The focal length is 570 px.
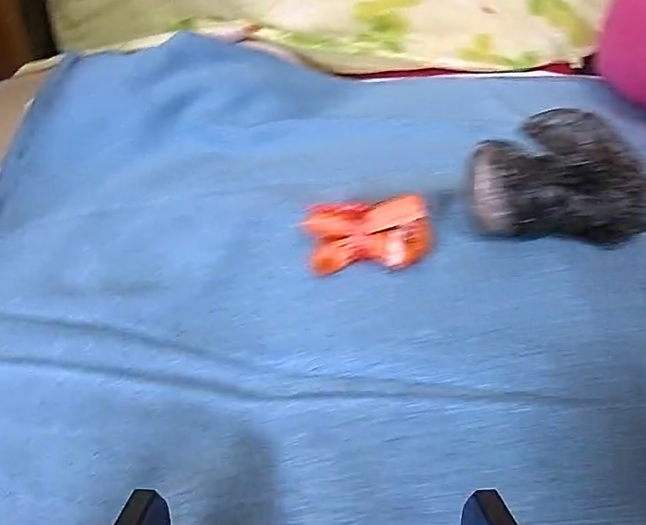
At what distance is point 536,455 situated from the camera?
0.21 meters

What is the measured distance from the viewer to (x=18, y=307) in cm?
34.0

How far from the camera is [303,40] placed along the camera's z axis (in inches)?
27.73

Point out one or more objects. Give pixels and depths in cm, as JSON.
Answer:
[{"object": "orange candy wrapper", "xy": [368, 233], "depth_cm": 33.2}, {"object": "crumpled dark plastic bag", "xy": [566, 176], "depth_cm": 31.3}]

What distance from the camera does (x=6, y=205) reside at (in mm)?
488

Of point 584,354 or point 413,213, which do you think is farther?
point 413,213

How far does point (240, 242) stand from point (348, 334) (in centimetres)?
11.6

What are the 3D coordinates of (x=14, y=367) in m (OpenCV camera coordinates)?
(-0.177, 0.054, 0.286)

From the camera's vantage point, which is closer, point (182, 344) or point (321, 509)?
point (321, 509)

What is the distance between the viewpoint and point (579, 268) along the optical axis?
0.31 m

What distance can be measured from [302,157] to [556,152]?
22.7 cm

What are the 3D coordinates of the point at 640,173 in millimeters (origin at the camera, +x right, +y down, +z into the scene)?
(193, -61, 306)

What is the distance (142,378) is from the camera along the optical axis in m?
0.27

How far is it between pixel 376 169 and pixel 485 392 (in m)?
0.24

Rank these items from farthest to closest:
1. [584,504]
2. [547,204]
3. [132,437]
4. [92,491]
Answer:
1. [547,204]
2. [132,437]
3. [92,491]
4. [584,504]

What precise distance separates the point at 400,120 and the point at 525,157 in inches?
8.46

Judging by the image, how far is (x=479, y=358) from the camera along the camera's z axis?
0.853ft

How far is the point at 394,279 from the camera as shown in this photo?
1.049 feet
